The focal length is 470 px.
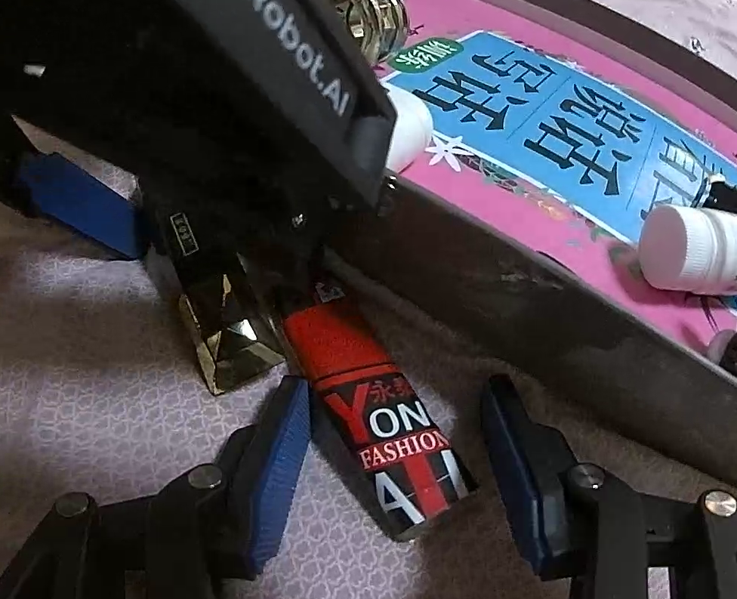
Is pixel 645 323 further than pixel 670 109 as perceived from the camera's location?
No

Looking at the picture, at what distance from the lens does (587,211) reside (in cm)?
14.0

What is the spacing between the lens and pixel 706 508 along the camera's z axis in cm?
6.1

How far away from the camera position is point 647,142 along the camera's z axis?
0.563 ft

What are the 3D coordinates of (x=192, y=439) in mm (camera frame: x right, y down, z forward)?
(-42, 33, 101)

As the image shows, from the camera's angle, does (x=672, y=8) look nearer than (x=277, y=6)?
No

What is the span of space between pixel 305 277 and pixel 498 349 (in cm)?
5.3

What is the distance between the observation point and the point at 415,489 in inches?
3.71

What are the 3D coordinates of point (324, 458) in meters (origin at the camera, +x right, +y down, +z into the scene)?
(-0.011, 0.037, 0.105)

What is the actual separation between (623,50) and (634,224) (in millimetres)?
158

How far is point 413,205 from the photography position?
0.096 metres

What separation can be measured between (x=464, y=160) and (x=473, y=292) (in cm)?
6.3

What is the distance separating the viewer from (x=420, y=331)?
122 millimetres

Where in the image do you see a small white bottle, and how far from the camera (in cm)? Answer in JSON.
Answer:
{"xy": [706, 247], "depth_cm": 10.4}

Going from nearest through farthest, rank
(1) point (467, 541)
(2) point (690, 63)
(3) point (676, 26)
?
1. (1) point (467, 541)
2. (2) point (690, 63)
3. (3) point (676, 26)

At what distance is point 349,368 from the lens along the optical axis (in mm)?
109

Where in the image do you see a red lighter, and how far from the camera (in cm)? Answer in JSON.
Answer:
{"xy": [381, 398], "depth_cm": 10.5}

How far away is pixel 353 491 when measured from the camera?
0.101 meters

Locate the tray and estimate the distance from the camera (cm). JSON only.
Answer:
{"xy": [517, 315], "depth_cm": 10.0}

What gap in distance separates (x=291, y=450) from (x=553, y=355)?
63mm
